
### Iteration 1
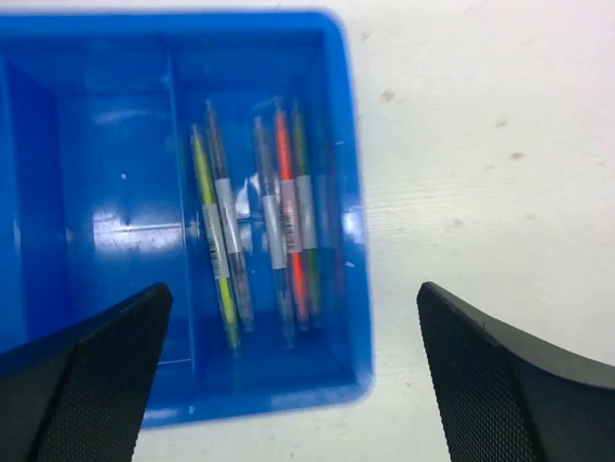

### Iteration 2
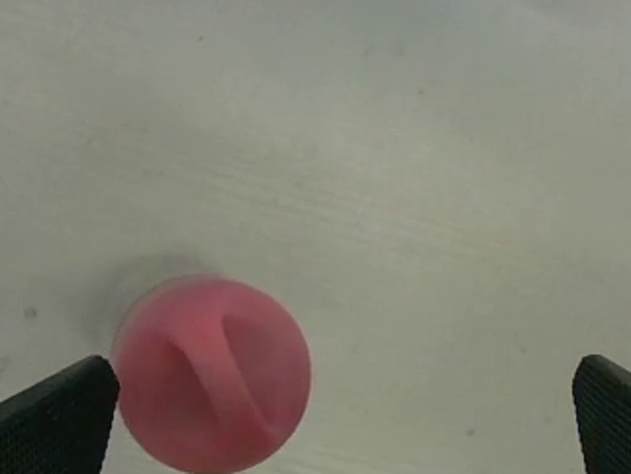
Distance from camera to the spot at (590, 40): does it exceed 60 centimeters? No.
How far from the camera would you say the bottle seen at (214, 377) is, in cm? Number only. 15
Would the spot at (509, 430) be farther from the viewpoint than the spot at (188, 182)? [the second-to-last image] No.
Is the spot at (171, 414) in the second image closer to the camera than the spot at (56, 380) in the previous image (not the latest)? No.
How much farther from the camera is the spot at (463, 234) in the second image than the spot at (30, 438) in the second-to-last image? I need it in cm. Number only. 23
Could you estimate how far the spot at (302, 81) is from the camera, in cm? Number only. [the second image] 29
